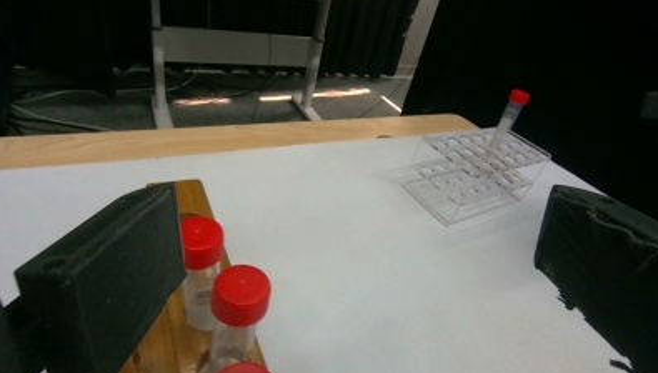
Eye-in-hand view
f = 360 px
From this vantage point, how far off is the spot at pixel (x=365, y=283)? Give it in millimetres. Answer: 316 millimetres
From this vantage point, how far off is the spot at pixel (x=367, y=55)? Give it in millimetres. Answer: 2560 millimetres
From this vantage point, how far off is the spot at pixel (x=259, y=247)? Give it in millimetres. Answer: 324 millimetres
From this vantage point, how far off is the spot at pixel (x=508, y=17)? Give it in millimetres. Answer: 1267 millimetres
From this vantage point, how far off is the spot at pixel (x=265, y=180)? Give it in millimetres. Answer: 404 millimetres
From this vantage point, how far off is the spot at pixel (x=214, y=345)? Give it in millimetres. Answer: 139 millimetres
